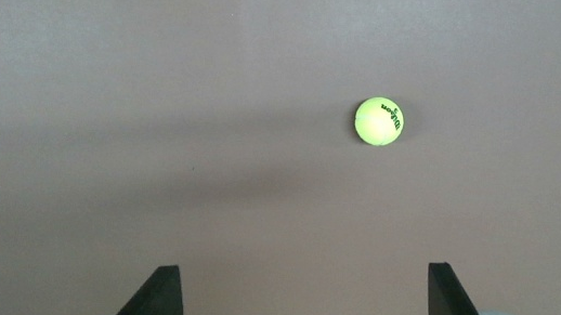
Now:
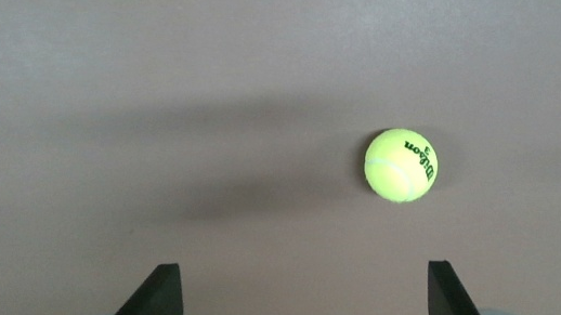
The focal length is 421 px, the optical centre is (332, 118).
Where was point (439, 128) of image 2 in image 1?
[406, 98]
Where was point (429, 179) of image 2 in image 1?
[397, 129]
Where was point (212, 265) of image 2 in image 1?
[249, 193]
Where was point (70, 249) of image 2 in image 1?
[150, 181]
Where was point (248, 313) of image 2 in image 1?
[273, 228]
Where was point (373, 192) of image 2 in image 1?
[360, 139]
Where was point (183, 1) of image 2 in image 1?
[234, 10]
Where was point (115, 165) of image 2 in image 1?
[184, 121]
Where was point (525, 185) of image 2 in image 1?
[465, 139]
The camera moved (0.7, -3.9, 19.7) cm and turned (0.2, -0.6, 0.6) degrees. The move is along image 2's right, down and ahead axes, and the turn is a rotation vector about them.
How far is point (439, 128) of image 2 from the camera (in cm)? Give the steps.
Same point in image 1: (406, 98)
Lens distortion: small
With the camera's turn undone = (406, 98) rotated by (-0.2, 0.6, -0.6) degrees = (410, 99)
Parallax in x = 410 - 439 = -29 px
Pixels from centre = 410 - 332 = 78 px
Depth = (focal length * move right - pixels from centre * move ahead) / parallax = (421 * 0.7 - 78 * 19.7) / (-29) = (294.7 - 1536.6) / (-29) = -1241.9 / (-29) = 42.8 cm
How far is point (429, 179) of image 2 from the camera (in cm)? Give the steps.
Same point in image 1: (397, 129)
Lens distortion: small
With the camera's turn undone = (397, 129) rotated by (-0.2, 0.6, -0.6) degrees = (402, 130)
Parallax in y = 130 - 179 = -49 px
Pixels from centre = 130 - 118 = 12 px
Depth = (focal length * move down - pixels from centre * move ahead) / parallax = (421 * (-3.9) - 12 * 19.7) / (-49) = (-1641.9 - 236.4) / (-49) = -1878.3 / (-49) = 38.3 cm
